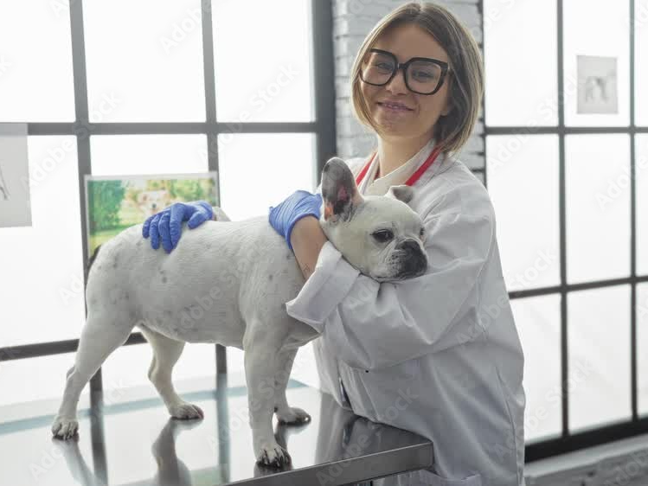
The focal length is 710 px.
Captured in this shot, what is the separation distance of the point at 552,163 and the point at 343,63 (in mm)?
1075

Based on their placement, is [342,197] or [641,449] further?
[641,449]

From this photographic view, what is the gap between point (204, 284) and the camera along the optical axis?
1262mm

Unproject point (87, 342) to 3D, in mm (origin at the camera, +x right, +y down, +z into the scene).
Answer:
(-443, 186, 1322)

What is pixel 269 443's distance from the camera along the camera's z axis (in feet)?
3.97

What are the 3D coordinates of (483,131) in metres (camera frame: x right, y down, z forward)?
(0.58, -0.41, 2.64)

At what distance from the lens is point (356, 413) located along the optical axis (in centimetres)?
152

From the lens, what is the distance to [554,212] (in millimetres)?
2942

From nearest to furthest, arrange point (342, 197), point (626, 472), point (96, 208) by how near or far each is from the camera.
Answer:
1. point (342, 197)
2. point (96, 208)
3. point (626, 472)

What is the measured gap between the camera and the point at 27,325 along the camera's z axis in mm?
2033

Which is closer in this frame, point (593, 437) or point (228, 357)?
point (228, 357)

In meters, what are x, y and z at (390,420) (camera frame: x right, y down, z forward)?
(0.13, 0.35, 1.42)

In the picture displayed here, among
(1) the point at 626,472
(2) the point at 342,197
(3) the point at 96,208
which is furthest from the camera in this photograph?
(1) the point at 626,472

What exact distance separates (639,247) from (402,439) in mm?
2243

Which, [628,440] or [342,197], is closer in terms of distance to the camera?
[342,197]

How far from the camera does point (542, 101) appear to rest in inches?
113

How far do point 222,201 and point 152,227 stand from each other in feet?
3.14

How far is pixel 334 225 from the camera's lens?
1230mm

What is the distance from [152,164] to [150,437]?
101cm

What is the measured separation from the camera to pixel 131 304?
133 cm

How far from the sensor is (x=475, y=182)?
55.3 inches

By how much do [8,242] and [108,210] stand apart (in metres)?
0.29

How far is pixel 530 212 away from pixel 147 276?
1960 mm
